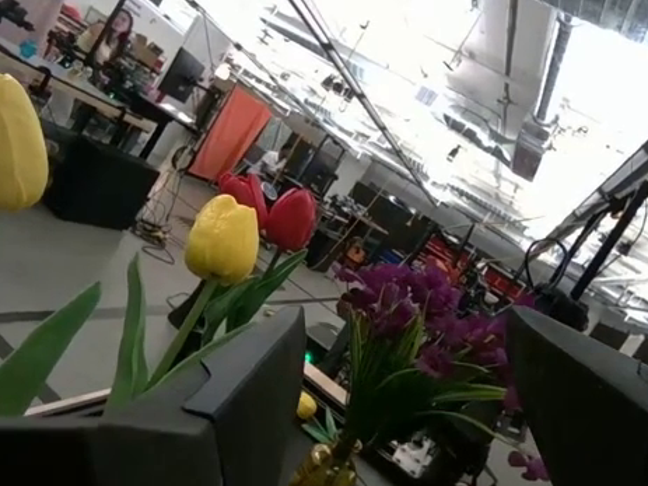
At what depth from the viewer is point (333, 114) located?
18.195ft

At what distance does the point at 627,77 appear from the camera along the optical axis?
2.845m

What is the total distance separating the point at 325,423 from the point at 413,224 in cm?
495.1

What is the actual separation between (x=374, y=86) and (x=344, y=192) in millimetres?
1313

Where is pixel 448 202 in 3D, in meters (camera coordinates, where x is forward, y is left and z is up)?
(5.357, -1.504, 0.489)

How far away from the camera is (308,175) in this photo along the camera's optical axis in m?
5.722

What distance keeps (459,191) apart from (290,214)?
206.72 inches

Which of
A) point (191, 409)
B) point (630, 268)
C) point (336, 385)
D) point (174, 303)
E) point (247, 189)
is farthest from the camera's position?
point (630, 268)

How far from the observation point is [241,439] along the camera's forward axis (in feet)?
0.216

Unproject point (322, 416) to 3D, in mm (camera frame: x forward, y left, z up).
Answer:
(770, 1, -295)

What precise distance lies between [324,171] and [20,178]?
5623mm

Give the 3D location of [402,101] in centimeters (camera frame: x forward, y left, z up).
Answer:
(530.2, -93.0, 166.5)

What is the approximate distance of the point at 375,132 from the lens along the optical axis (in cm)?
551.0

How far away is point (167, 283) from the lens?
3.355m

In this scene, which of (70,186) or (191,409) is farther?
(70,186)

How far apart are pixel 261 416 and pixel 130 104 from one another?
4.142 m

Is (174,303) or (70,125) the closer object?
(174,303)

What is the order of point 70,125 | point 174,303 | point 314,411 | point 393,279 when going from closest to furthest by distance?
1. point 393,279
2. point 314,411
3. point 174,303
4. point 70,125

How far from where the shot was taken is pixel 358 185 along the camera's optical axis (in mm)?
5679

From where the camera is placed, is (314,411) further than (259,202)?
Yes

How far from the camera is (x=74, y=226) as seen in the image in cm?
338.6

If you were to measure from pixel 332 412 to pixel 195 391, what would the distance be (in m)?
0.782

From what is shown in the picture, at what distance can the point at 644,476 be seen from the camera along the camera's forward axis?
0.057 metres
